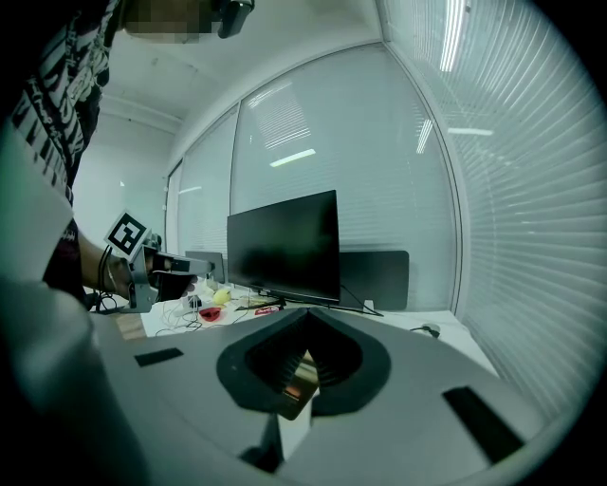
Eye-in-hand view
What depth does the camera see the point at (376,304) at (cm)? 50.9 cm
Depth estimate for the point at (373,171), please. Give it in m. 0.554 m
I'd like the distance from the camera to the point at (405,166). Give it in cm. 49.0 cm
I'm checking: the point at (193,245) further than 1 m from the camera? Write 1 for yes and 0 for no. 1
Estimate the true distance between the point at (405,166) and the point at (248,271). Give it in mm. 844 mm
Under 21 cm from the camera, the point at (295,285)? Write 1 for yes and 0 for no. 0
